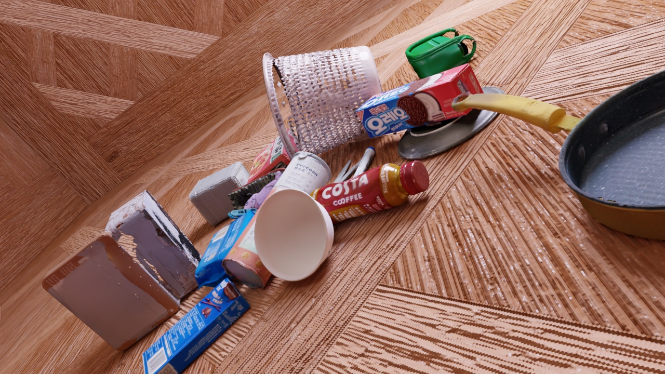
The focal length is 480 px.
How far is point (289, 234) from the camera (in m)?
0.601
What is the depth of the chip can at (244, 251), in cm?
71.4
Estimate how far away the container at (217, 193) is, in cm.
104.6
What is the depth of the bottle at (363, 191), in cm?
64.0
